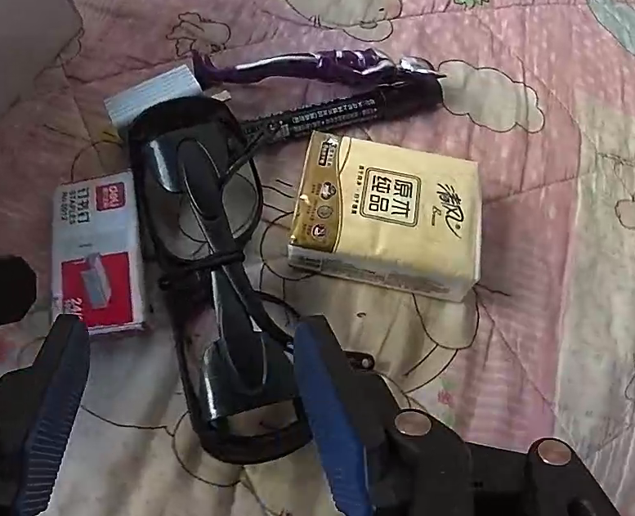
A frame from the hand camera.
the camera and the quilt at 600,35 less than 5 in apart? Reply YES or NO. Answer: NO
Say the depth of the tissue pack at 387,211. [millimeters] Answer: 191 mm
